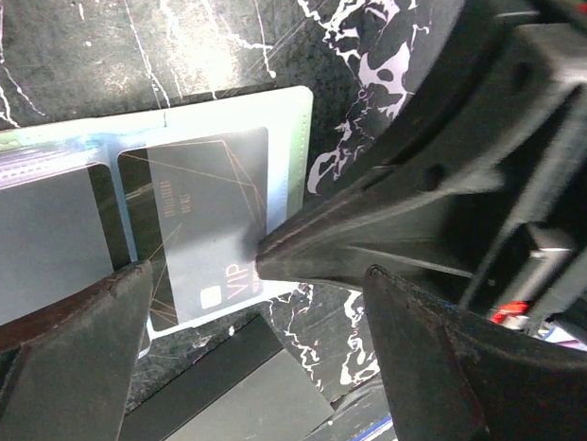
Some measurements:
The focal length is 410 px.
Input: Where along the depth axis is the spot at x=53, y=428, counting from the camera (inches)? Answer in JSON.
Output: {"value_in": 3.0}
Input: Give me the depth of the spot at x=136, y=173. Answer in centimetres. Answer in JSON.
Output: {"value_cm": 13.2}
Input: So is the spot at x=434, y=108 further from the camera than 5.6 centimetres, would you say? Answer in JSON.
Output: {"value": true}
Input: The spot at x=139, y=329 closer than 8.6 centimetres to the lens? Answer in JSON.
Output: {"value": false}
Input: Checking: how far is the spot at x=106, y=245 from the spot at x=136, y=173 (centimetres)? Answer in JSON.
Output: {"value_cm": 2.9}
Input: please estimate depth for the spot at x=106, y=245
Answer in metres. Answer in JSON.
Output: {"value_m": 0.139}
